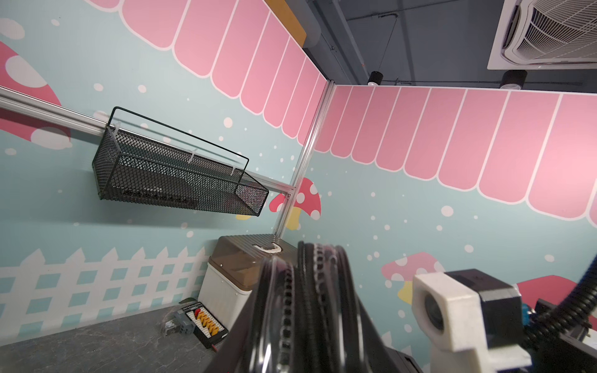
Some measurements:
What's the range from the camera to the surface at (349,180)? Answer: The camera is 84.7 centimetres from the surface at (349,180).
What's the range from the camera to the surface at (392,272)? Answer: The camera is 69.2 centimetres from the surface at (392,272).
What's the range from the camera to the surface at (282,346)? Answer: The camera is 6.3 centimetres from the surface at (282,346).
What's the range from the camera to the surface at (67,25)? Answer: The camera is 38.3 centimetres from the surface at (67,25).
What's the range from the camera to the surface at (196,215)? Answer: The camera is 66.6 centimetres from the surface at (196,215).
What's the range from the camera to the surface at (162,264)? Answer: The camera is 62.0 centimetres from the surface at (162,264).
